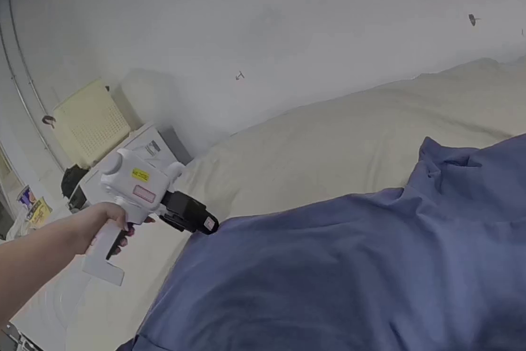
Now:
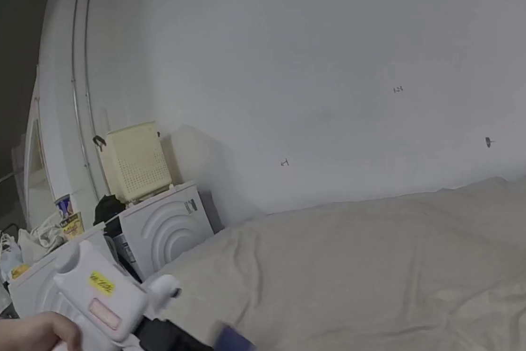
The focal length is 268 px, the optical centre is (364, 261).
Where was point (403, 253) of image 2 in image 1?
[362, 151]
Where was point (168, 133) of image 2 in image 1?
[117, 83]
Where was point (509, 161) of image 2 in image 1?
[500, 42]
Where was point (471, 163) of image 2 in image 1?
[454, 45]
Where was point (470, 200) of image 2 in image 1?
[453, 83]
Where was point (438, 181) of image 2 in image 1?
[417, 68]
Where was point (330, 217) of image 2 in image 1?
[291, 123]
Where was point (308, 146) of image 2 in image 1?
[260, 52]
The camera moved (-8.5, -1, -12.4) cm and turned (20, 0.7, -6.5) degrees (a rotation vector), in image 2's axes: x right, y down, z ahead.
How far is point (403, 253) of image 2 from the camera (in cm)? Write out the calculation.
Same point in image 1: (362, 151)
Lens distortion: too large to triangulate
Depth: about 59.5 cm
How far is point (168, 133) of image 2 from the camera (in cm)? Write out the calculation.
Same point in image 1: (117, 83)
Lens distortion: too large to triangulate
Depth: about 140.5 cm
